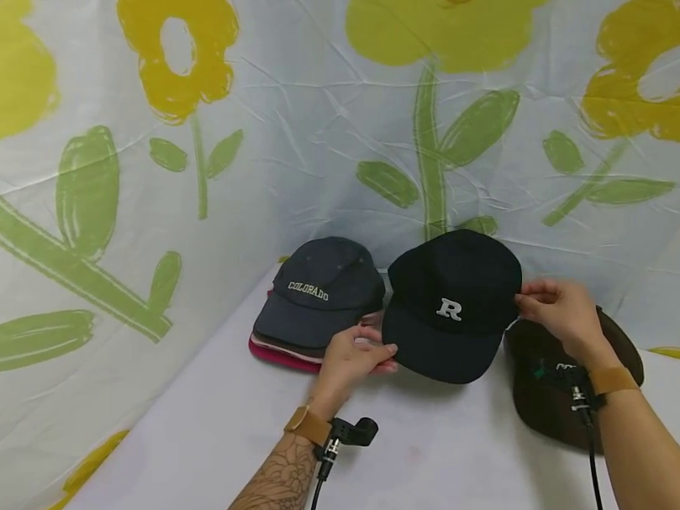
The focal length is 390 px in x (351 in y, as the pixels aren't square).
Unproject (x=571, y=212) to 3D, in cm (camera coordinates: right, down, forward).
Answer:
(33.5, -6.8, 56.2)

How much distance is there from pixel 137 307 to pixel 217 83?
1.123ft

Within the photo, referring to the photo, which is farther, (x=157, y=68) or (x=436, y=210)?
(x=436, y=210)

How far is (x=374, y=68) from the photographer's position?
51.4 cm

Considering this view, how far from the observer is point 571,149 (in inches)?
19.75

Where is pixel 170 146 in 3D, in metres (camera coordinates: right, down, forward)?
(-0.206, -0.146, 0.489)

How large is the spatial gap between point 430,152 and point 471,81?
12.2 cm

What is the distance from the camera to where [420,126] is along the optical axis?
566 millimetres

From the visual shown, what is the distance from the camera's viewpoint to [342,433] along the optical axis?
1.499 ft

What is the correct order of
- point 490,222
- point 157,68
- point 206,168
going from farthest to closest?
point 490,222 > point 206,168 > point 157,68

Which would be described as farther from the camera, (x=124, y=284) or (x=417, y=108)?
(x=417, y=108)

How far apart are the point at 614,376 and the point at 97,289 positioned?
1.844ft

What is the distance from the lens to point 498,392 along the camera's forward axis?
60.3 cm

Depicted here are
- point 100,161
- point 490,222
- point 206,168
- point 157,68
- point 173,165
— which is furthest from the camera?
point 490,222

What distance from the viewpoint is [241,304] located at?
74.5 cm

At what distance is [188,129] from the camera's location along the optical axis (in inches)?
19.94

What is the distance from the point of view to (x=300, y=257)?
701mm

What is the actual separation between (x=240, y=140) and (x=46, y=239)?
1.035 feet

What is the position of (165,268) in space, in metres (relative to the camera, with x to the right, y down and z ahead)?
(-0.236, 0.021, 0.541)

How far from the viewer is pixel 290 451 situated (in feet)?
1.370

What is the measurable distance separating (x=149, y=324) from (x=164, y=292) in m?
0.053

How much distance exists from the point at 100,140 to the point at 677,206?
686mm
